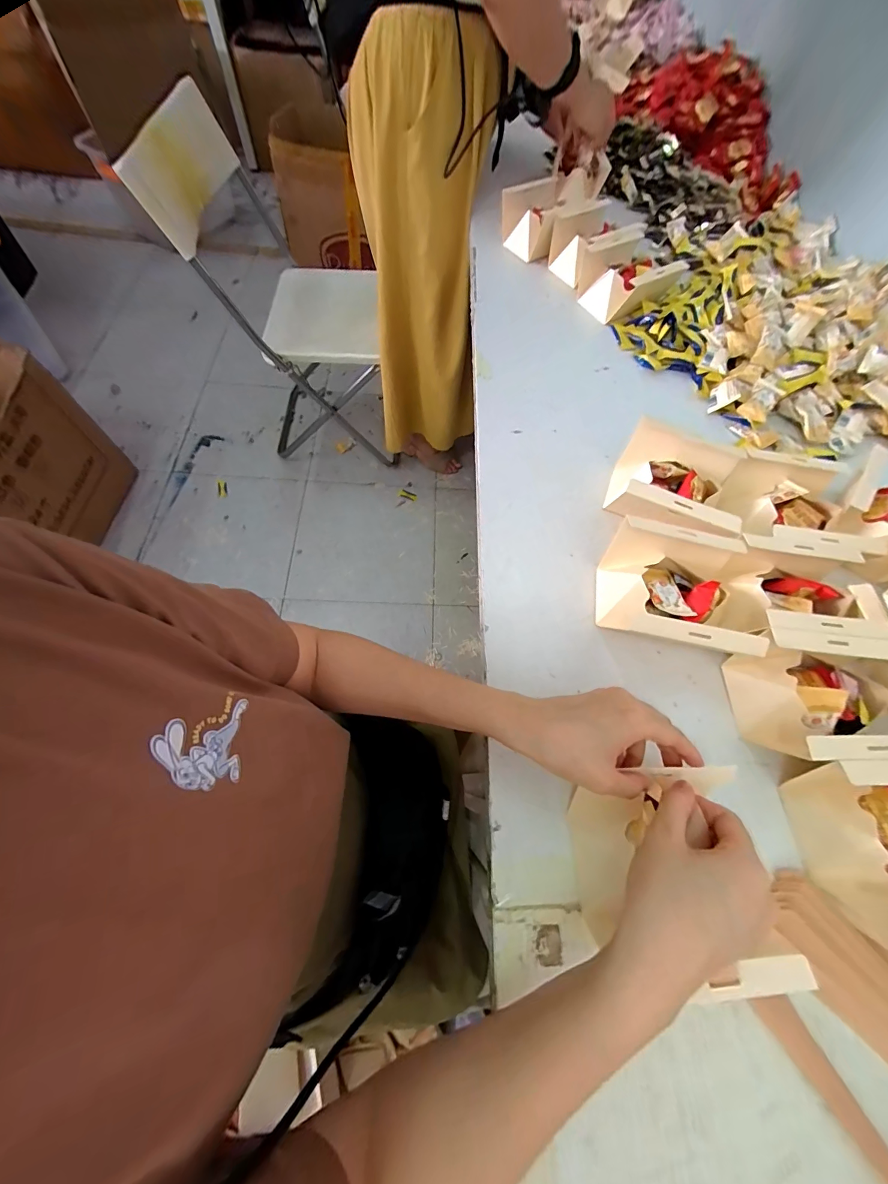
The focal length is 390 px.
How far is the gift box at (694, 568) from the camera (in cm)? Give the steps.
Opposite edges: (596, 573), (765, 607)
Physical size ≈ 18.0 cm
Apparent size = √((765 − 596)² + (607 − 573)²) = 172 px
Depth = focal length × physical size ÷ apparent size = 390 × 18.0 ÷ 172 = 40.8 cm
